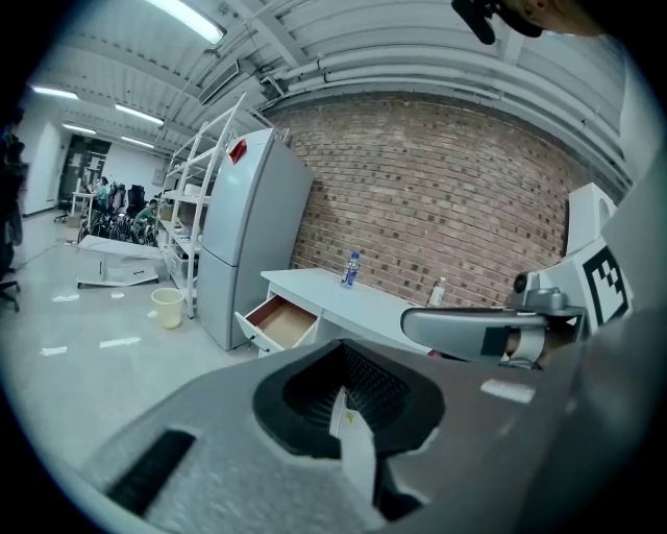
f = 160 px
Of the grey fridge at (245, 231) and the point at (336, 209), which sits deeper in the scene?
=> the point at (336, 209)
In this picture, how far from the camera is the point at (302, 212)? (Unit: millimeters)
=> 1255 mm
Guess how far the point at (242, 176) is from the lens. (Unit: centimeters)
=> 77.9 cm
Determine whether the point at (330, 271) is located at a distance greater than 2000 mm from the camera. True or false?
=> false
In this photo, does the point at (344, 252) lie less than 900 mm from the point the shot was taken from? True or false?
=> false
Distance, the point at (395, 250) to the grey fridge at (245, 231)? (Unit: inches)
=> 38.1 in
